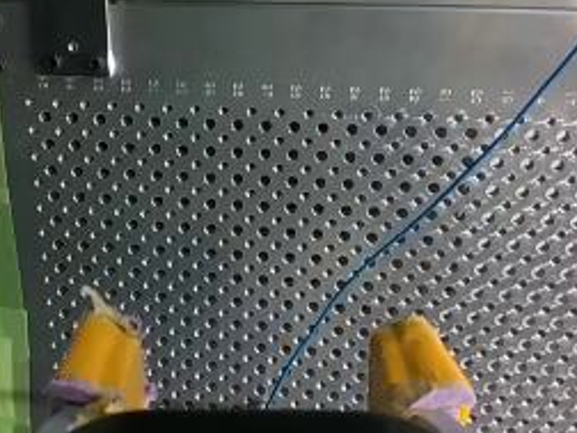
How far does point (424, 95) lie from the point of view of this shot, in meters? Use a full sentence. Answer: The range from the camera to point (424, 95) is 0.472 m.
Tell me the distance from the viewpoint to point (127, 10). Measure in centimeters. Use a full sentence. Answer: From the viewpoint of this photo, point (127, 10) is 46.3 cm away.
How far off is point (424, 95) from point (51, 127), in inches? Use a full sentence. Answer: Taking depth into account, point (51, 127) and point (424, 95) are 10.4 in apart.
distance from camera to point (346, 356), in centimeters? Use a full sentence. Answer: Point (346, 356) appears at a camera distance of 54.6 cm.
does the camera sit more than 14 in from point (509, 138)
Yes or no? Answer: Yes
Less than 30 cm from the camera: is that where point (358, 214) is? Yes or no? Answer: No
